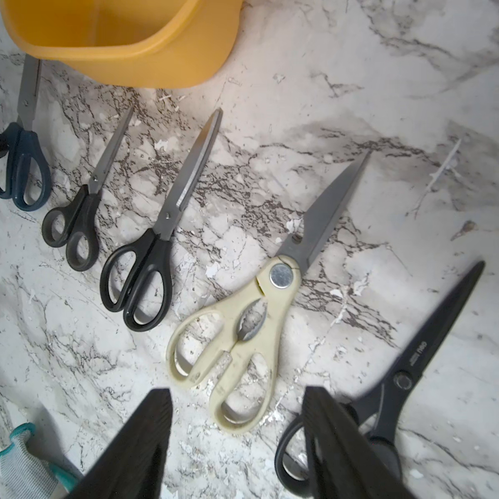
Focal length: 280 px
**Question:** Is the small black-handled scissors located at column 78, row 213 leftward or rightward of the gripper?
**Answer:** left

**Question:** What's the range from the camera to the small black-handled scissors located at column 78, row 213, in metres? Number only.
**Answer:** 0.239

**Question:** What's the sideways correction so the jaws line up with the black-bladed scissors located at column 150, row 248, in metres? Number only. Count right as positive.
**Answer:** -0.059

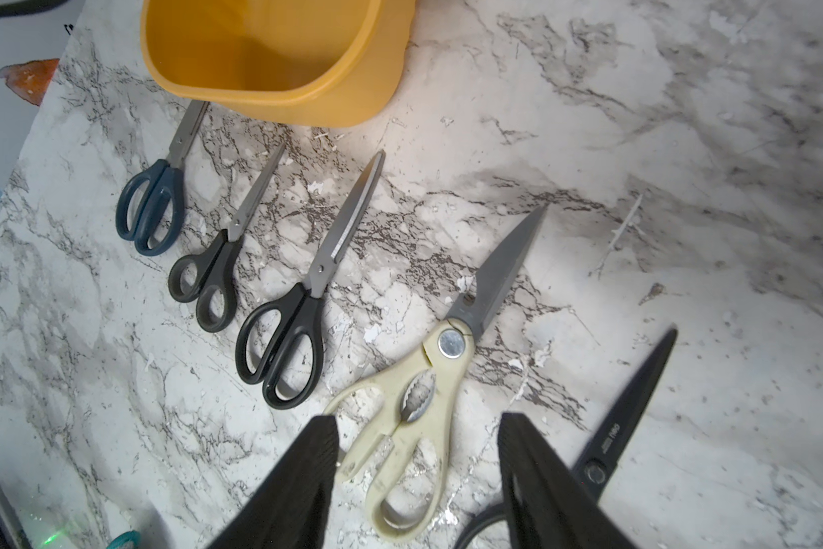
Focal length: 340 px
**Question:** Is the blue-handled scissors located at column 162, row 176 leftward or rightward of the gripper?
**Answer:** left

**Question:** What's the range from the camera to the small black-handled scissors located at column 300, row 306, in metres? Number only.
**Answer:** 0.218

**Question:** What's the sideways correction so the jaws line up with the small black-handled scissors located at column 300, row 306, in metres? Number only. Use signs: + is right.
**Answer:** -0.069

